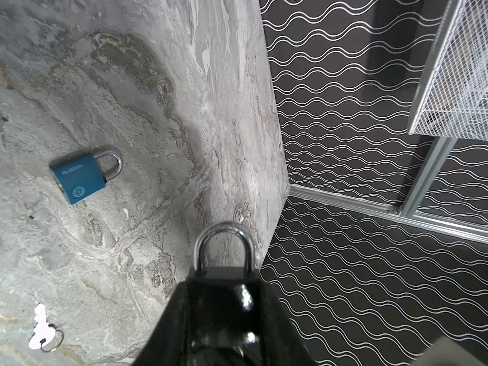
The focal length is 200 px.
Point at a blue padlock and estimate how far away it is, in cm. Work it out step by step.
Pixel: (79, 177)
Edges: (83, 155), (97, 190)
Apparent size = sqrt((97 - 83)**2 + (190 - 155)**2) = 38 px
Actual size ~ 3.6 cm
Depth = focal length * actual size / apparent size = 200 * 3.6 / 38 = 18.9 cm
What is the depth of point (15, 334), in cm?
18.6
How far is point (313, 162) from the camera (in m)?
0.758
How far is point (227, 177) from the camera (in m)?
0.445
